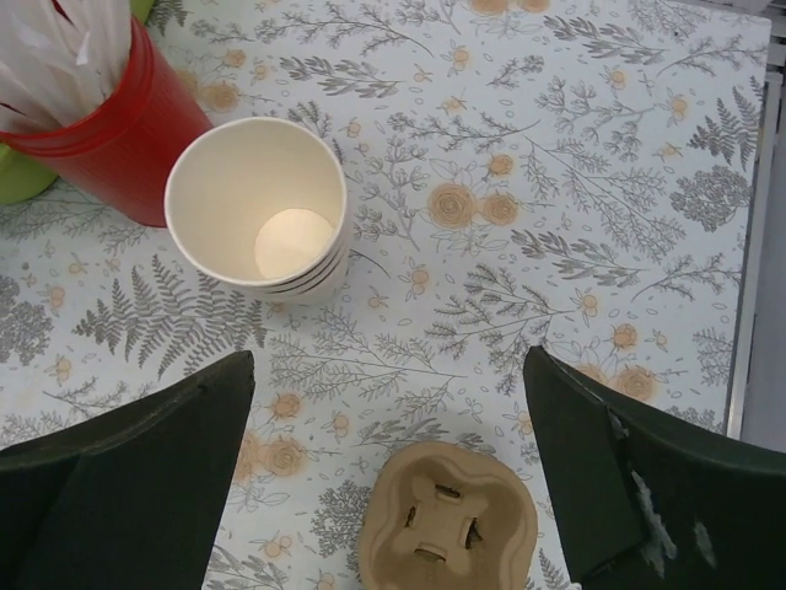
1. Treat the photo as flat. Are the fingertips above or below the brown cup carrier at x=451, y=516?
above
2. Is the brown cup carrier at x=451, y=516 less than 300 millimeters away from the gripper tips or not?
yep
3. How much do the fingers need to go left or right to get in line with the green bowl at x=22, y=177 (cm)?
left 28.0 centimeters
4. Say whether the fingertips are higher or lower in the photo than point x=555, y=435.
higher
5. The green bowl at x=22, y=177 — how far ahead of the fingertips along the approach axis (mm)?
220 millimeters
